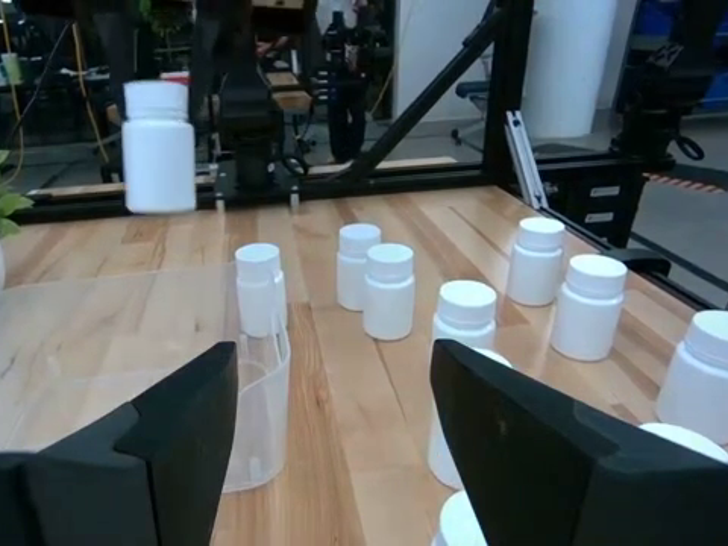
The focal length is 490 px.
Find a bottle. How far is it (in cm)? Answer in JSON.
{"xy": [589, 298], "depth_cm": 33.7}
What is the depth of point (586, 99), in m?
4.004
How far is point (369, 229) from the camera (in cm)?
42.1
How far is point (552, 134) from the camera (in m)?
4.158
